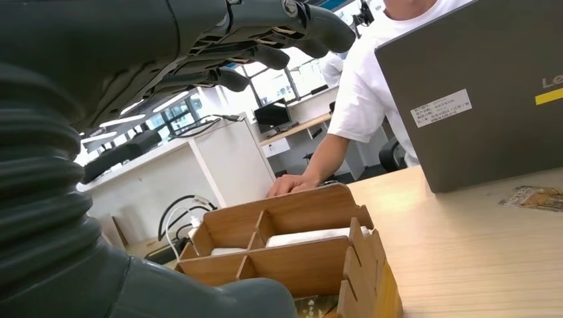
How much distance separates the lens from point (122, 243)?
2.877 feet

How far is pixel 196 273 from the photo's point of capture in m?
0.29
